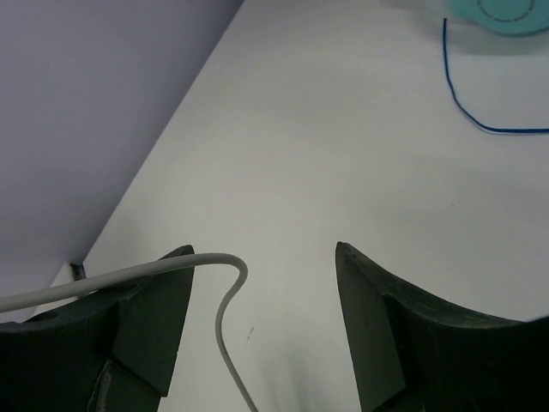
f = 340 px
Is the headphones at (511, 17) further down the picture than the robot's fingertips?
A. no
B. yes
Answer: A
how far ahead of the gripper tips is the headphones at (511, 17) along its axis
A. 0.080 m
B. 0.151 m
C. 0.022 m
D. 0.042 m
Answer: B
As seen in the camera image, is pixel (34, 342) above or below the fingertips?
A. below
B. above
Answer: A
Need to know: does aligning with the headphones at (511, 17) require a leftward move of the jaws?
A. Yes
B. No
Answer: B
